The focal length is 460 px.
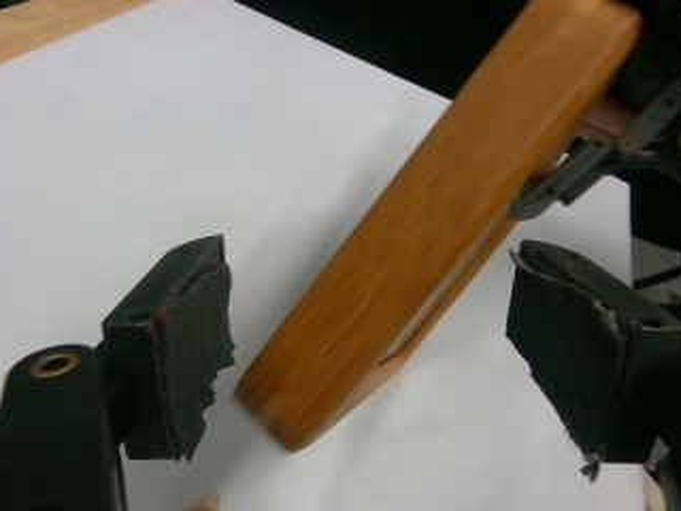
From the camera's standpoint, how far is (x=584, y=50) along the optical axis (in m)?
0.145

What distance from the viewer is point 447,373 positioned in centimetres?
26.8

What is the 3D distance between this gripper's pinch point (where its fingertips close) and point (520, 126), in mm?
76

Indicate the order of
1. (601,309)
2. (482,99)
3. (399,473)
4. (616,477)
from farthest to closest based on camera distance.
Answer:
(616,477), (399,473), (482,99), (601,309)

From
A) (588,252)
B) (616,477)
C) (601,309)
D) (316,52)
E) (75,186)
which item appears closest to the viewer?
(601,309)

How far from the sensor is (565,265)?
0.281 ft

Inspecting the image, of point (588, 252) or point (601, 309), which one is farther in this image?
point (588, 252)

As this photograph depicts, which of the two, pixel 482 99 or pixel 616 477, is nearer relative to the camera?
pixel 482 99

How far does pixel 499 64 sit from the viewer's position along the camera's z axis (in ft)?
0.486

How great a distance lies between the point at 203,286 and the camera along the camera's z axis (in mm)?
83

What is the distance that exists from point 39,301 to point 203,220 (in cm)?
10.2

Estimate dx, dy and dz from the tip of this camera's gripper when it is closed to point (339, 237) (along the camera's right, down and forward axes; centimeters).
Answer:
(-0.7, -2.0, 20.1)

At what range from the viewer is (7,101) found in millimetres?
312

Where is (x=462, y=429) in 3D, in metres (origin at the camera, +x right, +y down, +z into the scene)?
(0.065, 0.093, 0.248)

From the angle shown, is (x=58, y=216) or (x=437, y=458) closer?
(x=437, y=458)

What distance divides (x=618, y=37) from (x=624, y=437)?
0.420 ft

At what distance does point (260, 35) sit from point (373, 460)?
41.4 centimetres

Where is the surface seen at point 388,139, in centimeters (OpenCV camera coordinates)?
(4.1, -10.1, 40.3)

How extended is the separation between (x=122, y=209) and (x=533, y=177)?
23.2 centimetres

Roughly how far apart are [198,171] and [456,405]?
0.224 metres

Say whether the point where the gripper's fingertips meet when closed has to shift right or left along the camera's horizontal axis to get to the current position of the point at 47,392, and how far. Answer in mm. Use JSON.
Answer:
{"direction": "left", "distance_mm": 45}

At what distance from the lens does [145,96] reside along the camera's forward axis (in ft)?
1.161

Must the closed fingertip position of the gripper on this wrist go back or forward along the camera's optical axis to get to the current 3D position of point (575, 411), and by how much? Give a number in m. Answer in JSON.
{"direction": "back", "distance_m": 0.035}

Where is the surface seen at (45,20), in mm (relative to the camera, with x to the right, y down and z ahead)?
(-272, -217, 416)

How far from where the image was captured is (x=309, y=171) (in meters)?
0.350

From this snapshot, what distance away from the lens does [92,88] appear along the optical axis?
34.4 cm

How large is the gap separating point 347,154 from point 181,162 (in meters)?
0.130
